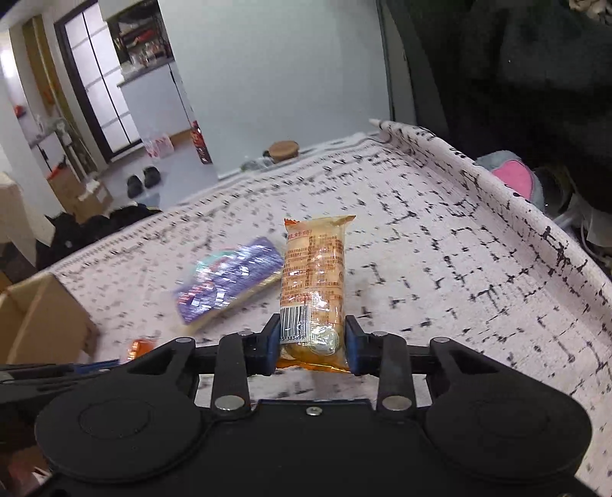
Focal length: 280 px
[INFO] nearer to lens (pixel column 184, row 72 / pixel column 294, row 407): pixel column 294, row 407
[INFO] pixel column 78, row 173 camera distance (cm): 209.3
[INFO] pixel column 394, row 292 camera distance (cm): 21.4
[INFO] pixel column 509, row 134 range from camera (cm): 23.6
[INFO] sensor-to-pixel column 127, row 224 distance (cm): 95.4
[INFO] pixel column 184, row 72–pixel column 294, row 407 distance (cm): 134.9
